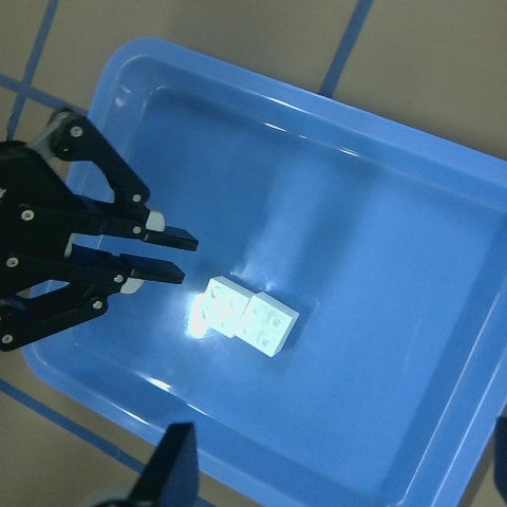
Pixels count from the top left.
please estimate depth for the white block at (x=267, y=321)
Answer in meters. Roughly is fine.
The camera is 0.33m from the white block at (x=267, y=321).

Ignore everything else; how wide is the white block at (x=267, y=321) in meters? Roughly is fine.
Just about 0.03m.

